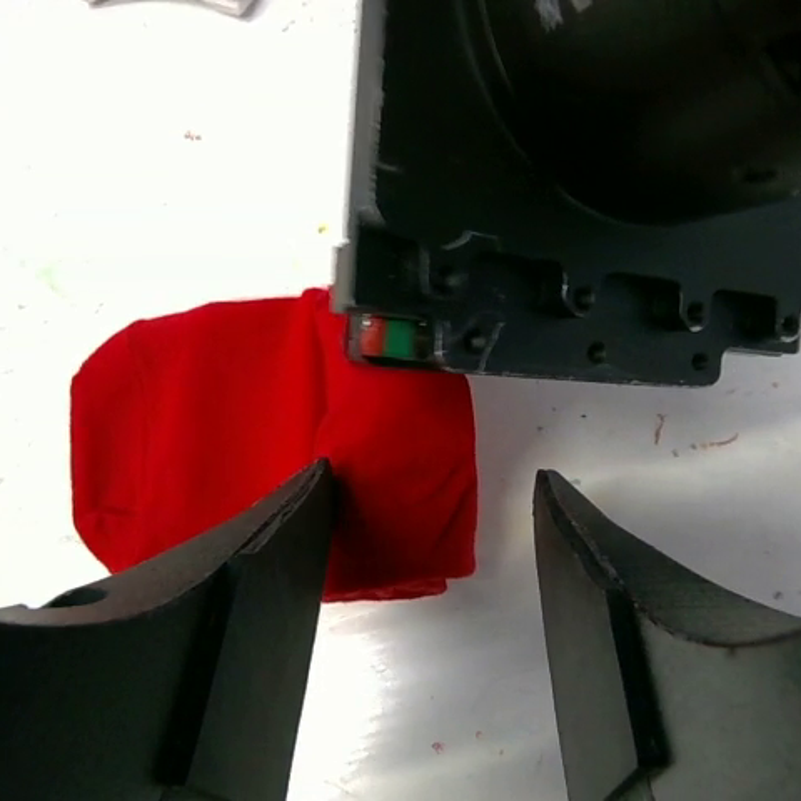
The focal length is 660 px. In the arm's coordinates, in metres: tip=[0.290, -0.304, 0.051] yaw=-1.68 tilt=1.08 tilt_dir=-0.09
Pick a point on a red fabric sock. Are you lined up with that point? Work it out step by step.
Red fabric sock: pixel (204, 404)
Where the gripper would land, going straight down: (434, 483)
Offset right in the picture ≈ -0.069 m
Offset up in the picture ≈ 0.024 m
Picture right, in the arm's axes = (cos(yaw), sin(yaw)) = (cos(-1.68), sin(-1.68)) = (-0.109, -0.994)
Picture up, in the arm's axes = (-sin(yaw), cos(yaw)) = (0.994, -0.109)
Move = offset right * picture right + offset up * picture up = -0.069 * (-0.109, -0.994) + 0.024 * (0.994, -0.109) = (0.031, 0.066) m
Goal = tip + move = (0.290, -0.304) + (0.031, 0.066) = (0.321, -0.238) m
Length of the move = sqrt(0.031^2 + 0.066^2) = 0.073 m
Lined up (within 0.02 m)? 0.073 >= 0.02, so no
